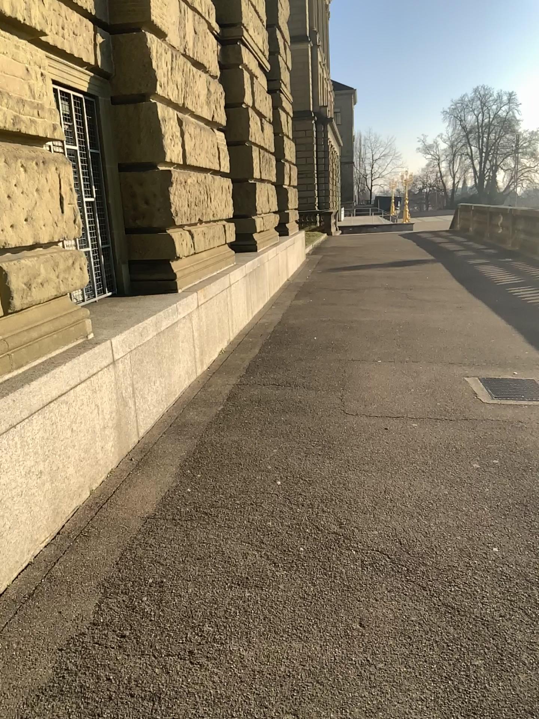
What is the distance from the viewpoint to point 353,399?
173 inches

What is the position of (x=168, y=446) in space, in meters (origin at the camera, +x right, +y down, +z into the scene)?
(-0.61, 0.58, 3.66)

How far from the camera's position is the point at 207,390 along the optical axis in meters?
4.60

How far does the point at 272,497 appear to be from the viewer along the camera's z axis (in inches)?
119

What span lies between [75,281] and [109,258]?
70.4 inches

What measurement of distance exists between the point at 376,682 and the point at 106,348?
82.0 inches

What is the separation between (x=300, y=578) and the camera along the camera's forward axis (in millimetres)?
2385

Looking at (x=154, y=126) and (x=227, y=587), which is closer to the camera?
(x=227, y=587)

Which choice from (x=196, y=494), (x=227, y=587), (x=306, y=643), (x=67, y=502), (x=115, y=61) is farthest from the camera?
(x=115, y=61)

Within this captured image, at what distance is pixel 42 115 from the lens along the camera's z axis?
2.87 m

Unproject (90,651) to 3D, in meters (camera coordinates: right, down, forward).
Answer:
(-0.60, 1.01, 2.01)

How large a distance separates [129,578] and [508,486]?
1928 mm

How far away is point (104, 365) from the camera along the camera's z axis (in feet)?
10.4

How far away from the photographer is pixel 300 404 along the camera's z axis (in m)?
4.32

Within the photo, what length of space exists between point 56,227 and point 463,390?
3.10m

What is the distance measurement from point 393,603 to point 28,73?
2798mm

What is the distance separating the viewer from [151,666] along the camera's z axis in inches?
76.9

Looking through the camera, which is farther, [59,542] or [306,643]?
[59,542]

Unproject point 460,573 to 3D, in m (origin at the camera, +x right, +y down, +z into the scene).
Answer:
(0.77, 0.89, 2.39)

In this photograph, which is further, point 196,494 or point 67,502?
point 196,494

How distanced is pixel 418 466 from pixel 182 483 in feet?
4.27

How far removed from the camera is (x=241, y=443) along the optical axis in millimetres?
3680

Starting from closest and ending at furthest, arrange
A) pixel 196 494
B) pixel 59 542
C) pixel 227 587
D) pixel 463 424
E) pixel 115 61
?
pixel 227 587 → pixel 59 542 → pixel 196 494 → pixel 463 424 → pixel 115 61
